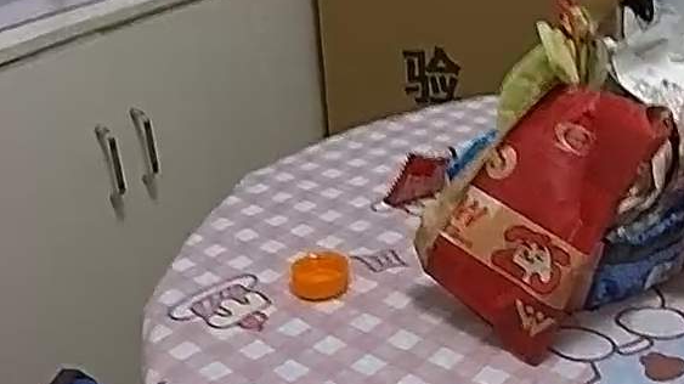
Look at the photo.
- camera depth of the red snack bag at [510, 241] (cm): 32.0
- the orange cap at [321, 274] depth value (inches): 15.0
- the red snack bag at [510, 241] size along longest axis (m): 0.114
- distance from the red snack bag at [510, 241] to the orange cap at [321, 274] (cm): 11.1
